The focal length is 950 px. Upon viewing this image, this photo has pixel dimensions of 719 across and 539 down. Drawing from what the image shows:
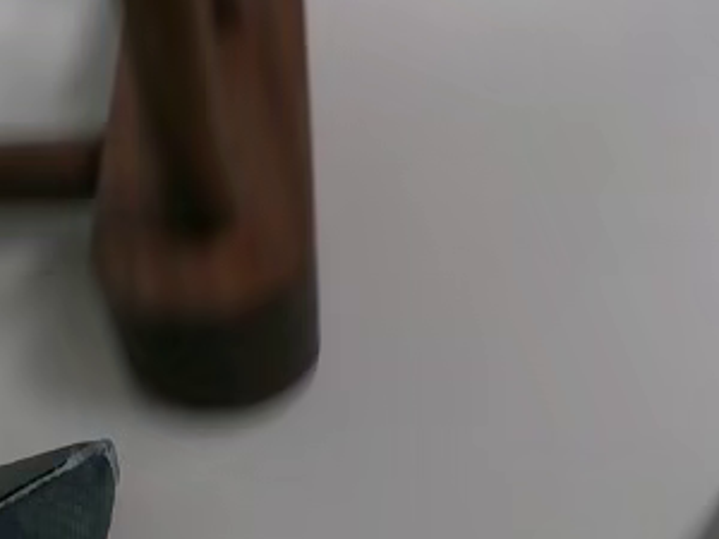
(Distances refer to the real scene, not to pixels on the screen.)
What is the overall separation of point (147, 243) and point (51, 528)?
0.112 feet

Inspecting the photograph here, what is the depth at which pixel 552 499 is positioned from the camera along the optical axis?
10.3 centimetres

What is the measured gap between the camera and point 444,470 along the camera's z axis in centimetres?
10.5

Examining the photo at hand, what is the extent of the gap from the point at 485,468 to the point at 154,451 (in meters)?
0.038

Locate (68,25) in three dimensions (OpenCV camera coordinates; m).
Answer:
(-0.048, -0.040, 0.161)

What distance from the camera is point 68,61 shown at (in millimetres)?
155

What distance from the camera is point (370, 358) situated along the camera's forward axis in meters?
0.115

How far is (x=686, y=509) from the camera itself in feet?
0.338

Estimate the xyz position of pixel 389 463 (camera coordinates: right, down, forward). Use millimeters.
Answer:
(3, 22, 106)

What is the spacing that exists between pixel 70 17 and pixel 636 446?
0.115 m

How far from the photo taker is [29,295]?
0.122 m

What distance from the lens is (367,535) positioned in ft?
0.329

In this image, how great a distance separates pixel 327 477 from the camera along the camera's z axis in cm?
10.5

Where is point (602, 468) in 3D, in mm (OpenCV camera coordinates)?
(28, 23, 106)

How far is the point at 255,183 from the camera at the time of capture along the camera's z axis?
112mm

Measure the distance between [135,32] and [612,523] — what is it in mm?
70
